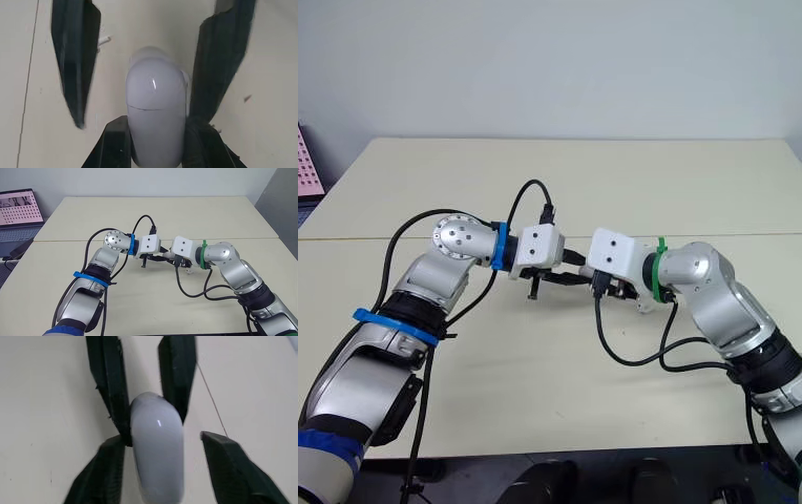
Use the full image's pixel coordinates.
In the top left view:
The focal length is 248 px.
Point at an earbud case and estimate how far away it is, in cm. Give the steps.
Location: (156, 109)
Edge pixels: (127, 108), (186, 113)
Size in pixels = sqrt((186 - 127)**2 + (113 - 108)**2) = 59 px
Real size ~ 1.9 cm
Depth = focal length * real size / size in pixels = 248 * 1.9 / 59 = 8.0 cm
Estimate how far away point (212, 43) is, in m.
0.090
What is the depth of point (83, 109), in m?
0.093
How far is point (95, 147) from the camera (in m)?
0.075
